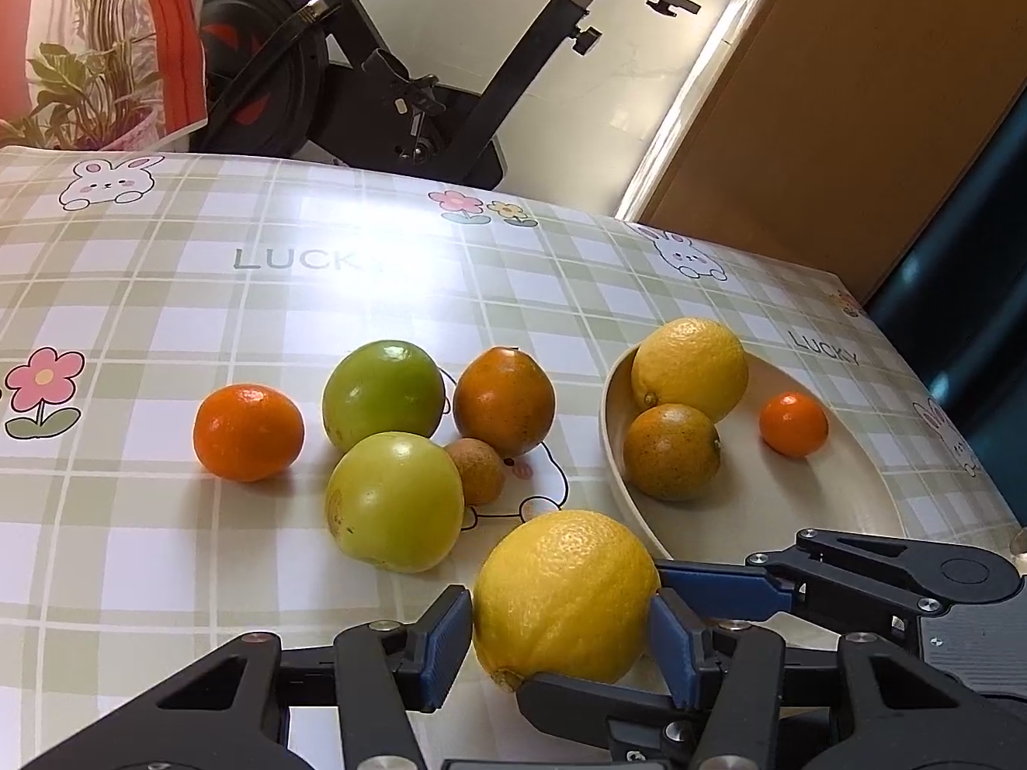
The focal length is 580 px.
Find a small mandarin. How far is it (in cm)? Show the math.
Location: (795, 424)
Edges: (794, 391), (794, 459)
Apparent size = 459 - 391 = 68 px
Real size ~ 3.8 cm
Distance = focal length * real size / apparent size = 580 * 3.8 / 68 = 32.4 cm
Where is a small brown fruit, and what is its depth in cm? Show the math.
Location: (477, 471)
Edges: (467, 437), (491, 502)
Apparent size = sqrt((491 - 467)**2 + (502 - 437)**2) = 69 px
Real size ~ 2.6 cm
Distance = focal length * real size / apparent size = 580 * 2.6 / 69 = 21.9 cm
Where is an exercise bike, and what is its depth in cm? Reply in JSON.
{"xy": [414, 95], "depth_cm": 69.8}
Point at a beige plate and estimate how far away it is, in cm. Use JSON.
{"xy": [764, 498], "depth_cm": 29.5}
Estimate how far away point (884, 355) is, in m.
0.527
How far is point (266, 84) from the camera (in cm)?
82.5
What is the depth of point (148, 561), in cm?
15.9
